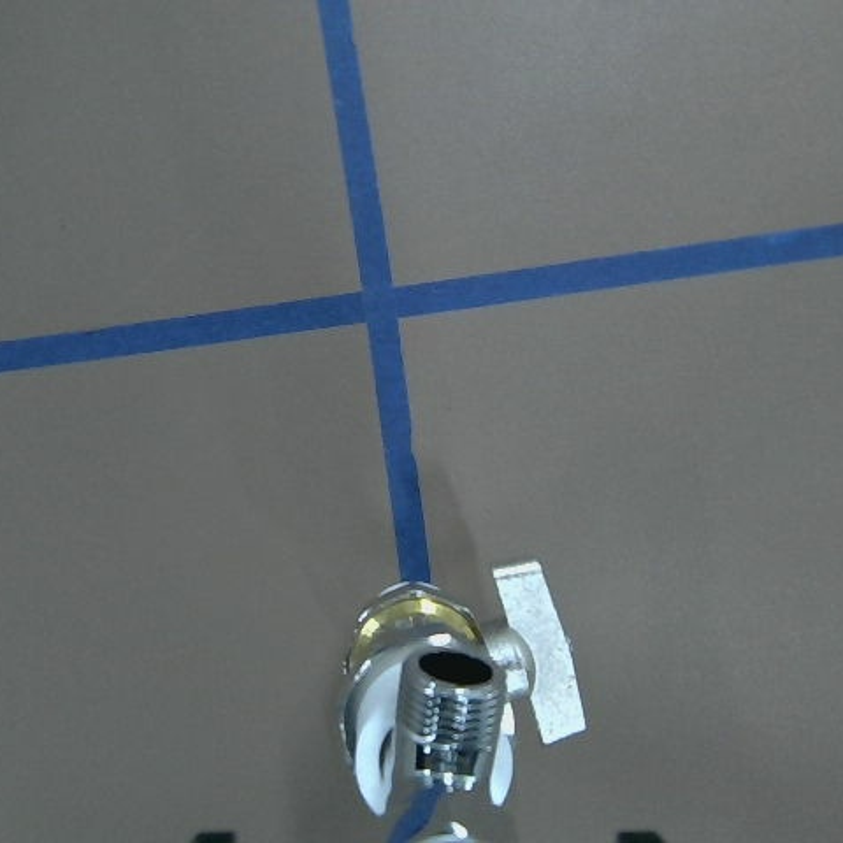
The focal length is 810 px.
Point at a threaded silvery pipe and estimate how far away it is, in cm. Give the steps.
Pixel: (452, 689)
Edge pixels: (446, 787), (454, 650)
Apparent size = sqrt((454 - 446)^2 + (787 - 650)^2) = 137 px
Actual size: about 2.9 cm
Depth = focal length * actual size / apparent size = 810 * 2.9 / 137 = 17.1 cm
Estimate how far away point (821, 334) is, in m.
0.254
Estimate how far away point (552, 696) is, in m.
0.212
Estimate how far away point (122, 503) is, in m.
0.268
